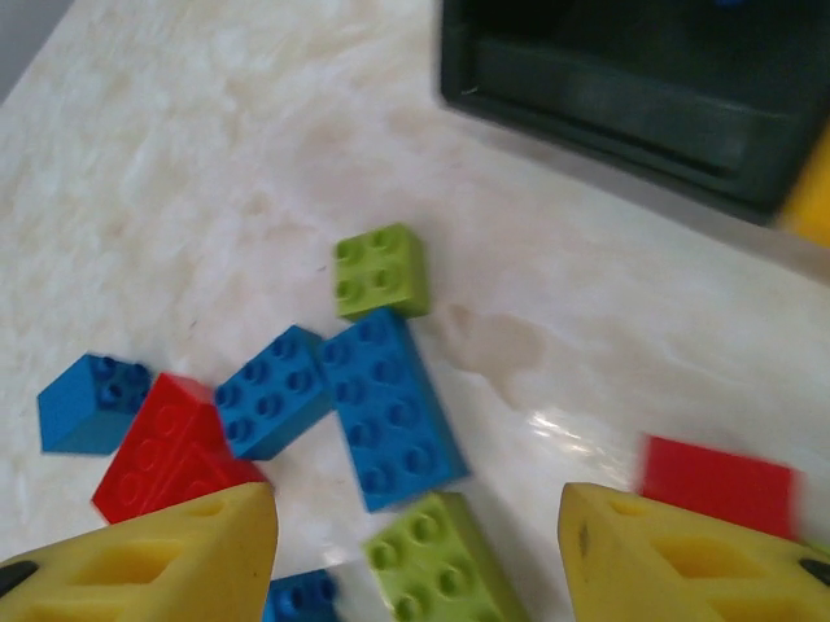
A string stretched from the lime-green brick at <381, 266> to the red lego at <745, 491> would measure 13 cm.
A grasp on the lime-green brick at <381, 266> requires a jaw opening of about 3 cm.
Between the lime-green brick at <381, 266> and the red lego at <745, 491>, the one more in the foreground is the red lego.
